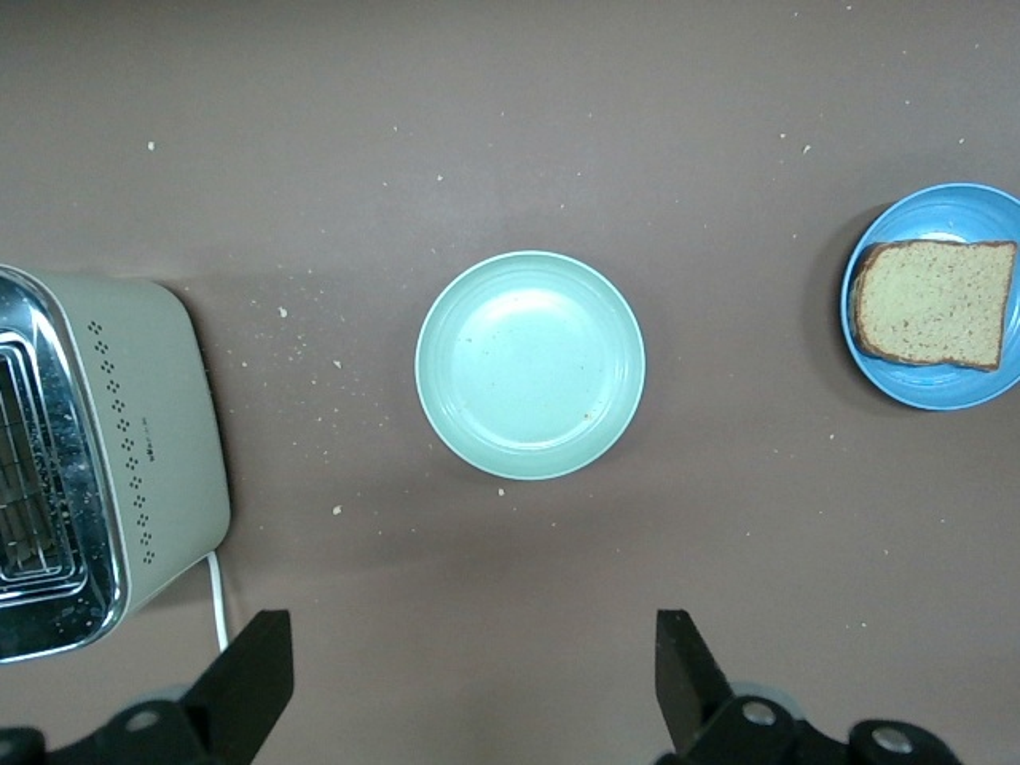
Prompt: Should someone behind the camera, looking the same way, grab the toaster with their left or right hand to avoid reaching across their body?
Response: left

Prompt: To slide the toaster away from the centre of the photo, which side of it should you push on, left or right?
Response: right

